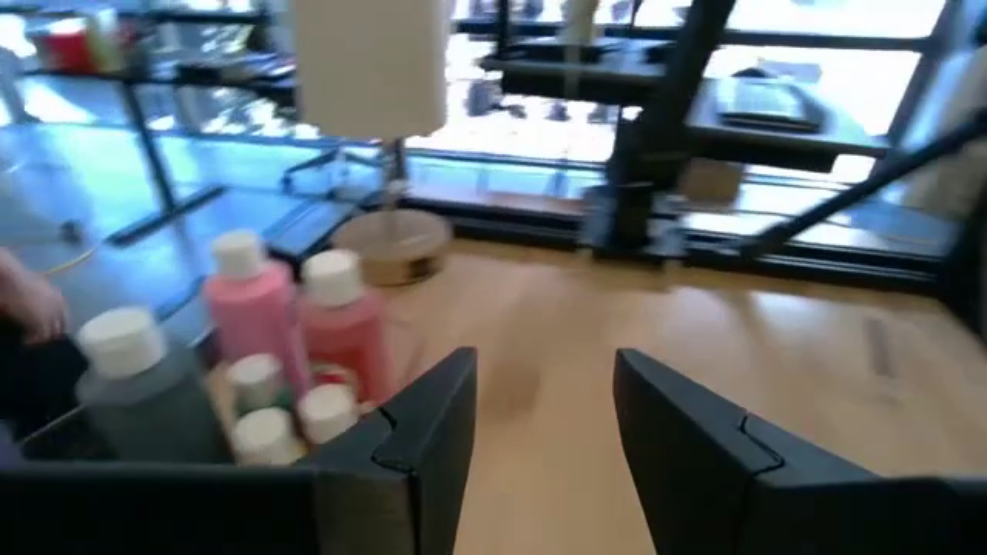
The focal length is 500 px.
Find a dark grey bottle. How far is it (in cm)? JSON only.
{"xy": [142, 395], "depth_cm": 22.6}
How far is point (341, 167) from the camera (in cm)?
322.2
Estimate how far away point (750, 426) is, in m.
0.070
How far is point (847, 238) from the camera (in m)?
0.645
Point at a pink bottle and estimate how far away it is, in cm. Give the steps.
Pixel: (341, 306)
Opposite edges: (333, 250), (353, 384)
Size in the image = sqrt((353 - 333)^2 + (384 - 250)^2) = 135 px
Actual size: about 7.9 cm
Distance from the camera = focal length * actual size / size in the image = 500 * 7.9 / 135 = 29.3 cm
